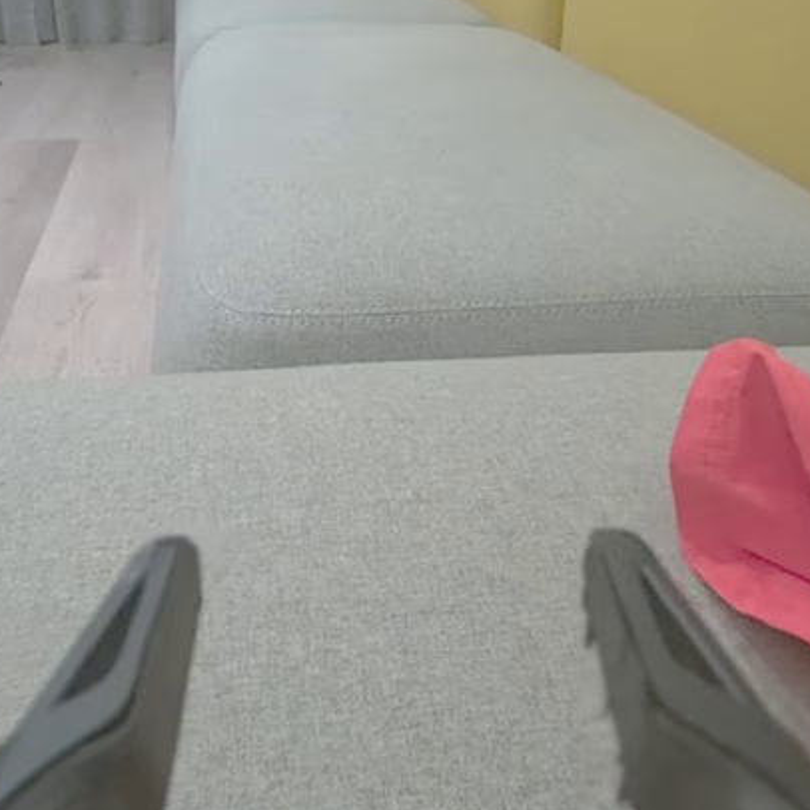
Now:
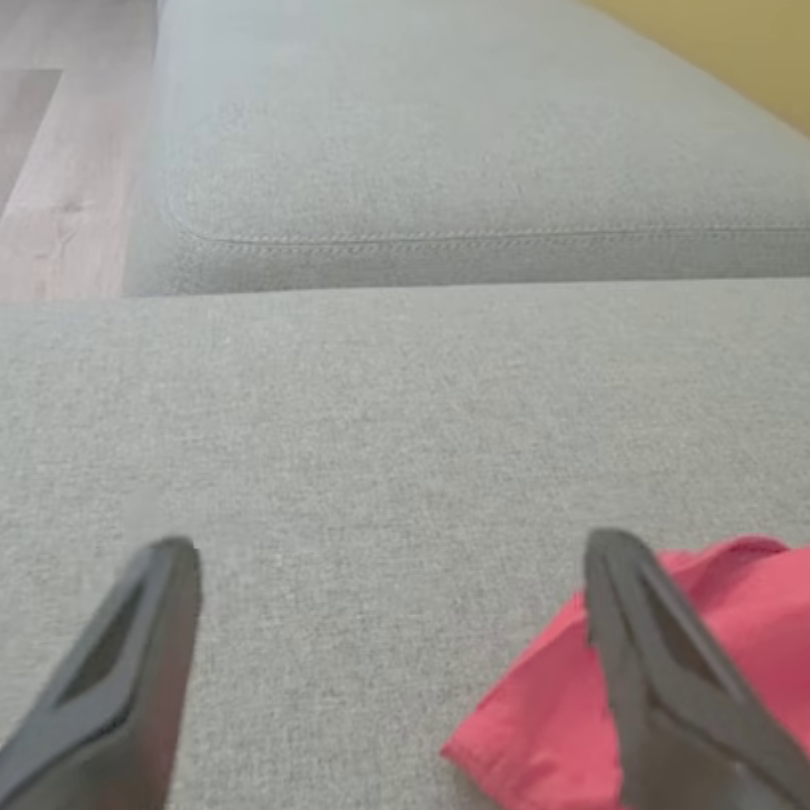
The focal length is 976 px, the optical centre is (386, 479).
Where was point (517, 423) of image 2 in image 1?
[572, 503]
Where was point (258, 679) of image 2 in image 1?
[331, 776]
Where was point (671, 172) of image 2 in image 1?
[696, 240]
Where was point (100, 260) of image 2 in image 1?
[120, 326]
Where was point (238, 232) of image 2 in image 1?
[270, 305]
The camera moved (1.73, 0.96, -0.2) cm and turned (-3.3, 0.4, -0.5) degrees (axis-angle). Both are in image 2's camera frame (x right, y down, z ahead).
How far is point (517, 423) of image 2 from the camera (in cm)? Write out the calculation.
Same point in image 1: (572, 503)
Lens distortion: small
Without the rotation = (572, 503) rotated by (3.3, -0.4, 0.5) degrees = (565, 448)
Parallax in x = 565 − 517 = 48 px
Pixels from centre = 565 − 386 = 179 px
Depth = (focal length × move right − pixels from centre × move ahead) ÷ parallax = (976 × 1.73 − 179 × (-0.2)) ÷ 48 = (1688.48 − (-35.8)) ÷ 48 = 1724.28 ÷ 48 = 35.9 cm
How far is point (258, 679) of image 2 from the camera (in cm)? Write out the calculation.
Same point in image 1: (331, 776)
Lens distortion: small
Without the rotation = (331, 776) rotated by (3.3, -0.4, 0.5) degrees = (323, 715)
Parallax in x = 323 − 258 = 65 px
Pixels from centre = 323 − 386 = -63 px
Depth = (focal length × move right − pixels from centre × move ahead) ÷ parallax = (976 × 1.73 − (-63) × (-0.2)) ÷ 65 = (1688.48 − 12.6) ÷ 65 = 1675.88 ÷ 65 = 25.8 cm
